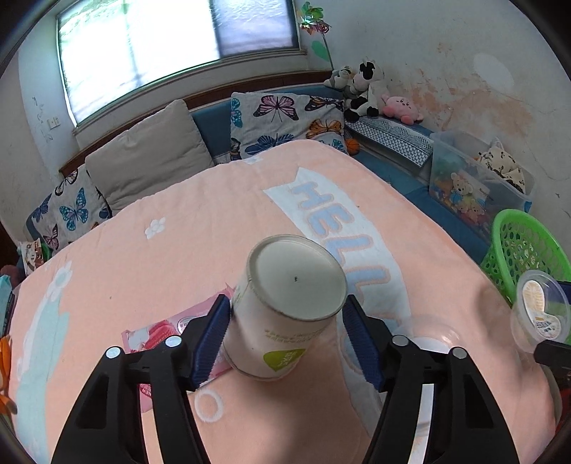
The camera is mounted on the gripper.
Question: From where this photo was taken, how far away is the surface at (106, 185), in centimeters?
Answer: 76.7 cm

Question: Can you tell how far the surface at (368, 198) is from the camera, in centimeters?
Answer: 27.5 cm

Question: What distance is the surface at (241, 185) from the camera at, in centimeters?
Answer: 33.5 cm

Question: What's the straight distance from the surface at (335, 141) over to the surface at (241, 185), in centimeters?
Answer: 79.1 cm

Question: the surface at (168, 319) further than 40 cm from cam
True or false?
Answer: False

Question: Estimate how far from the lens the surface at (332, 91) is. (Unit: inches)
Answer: 39.8 in

